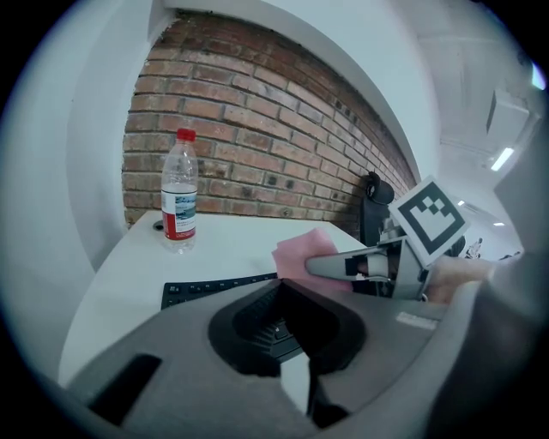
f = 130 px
Which is the far one, the cloth at column 300, row 253 or point column 373, row 145? Answer: point column 373, row 145
what is the distance from camera to point column 272, row 270 minus the distance to point column 173, row 190
(in cm) Digits only. Answer: 8.7
Work out which of the keyboard at column 214, row 290 and point column 241, row 212 is closer to the camera. Answer: keyboard at column 214, row 290
Which object lies further away from the lens, point column 266, row 185 or point column 213, row 138? Answer: point column 266, row 185
How far off is the cloth at column 300, row 253 from point column 272, row 270 in cm? Digits only. Answer: 10.0
